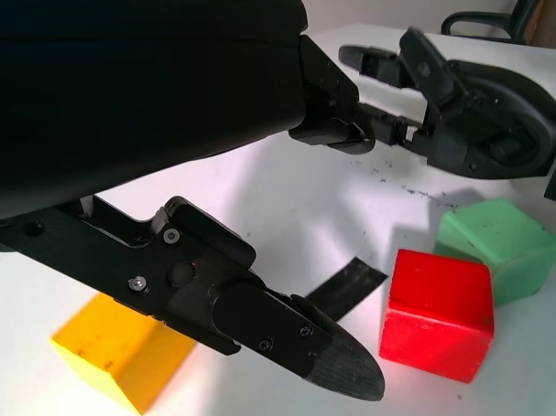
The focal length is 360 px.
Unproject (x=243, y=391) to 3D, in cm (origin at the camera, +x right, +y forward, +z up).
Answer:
(-2.0, 20.5, -10.5)

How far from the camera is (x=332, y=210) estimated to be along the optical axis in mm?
313

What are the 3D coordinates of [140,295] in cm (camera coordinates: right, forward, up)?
(-3.2, 8.3, -2.0)

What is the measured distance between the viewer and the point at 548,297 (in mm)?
243

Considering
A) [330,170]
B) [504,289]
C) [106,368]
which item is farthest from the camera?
[330,170]

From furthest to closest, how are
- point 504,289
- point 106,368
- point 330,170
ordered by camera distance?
point 330,170
point 504,289
point 106,368

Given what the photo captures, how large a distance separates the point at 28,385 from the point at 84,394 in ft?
0.136

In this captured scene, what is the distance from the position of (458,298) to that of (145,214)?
260mm

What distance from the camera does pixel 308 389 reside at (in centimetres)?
20.4

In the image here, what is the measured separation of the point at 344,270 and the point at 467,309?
95 mm

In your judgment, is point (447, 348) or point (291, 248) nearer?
point (447, 348)

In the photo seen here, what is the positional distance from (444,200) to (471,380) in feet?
0.526

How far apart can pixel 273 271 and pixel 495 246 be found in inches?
5.70

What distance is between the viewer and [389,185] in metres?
0.333

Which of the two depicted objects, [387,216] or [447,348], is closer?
[447,348]

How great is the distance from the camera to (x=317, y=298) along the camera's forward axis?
247 mm

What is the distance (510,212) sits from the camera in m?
0.234

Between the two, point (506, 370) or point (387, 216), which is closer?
point (506, 370)

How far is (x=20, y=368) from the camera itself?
0.228 m

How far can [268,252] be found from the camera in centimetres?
28.0

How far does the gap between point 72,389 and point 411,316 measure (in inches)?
7.84

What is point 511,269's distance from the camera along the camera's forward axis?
0.213m

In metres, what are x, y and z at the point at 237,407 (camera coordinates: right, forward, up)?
(-0.022, 0.200, -0.111)
